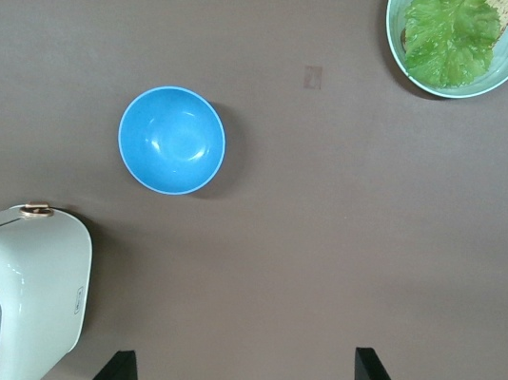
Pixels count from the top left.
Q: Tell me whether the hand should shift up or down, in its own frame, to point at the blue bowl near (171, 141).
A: up
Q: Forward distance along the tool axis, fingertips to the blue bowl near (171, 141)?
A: about 361 mm
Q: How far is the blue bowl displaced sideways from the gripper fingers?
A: 129 mm left
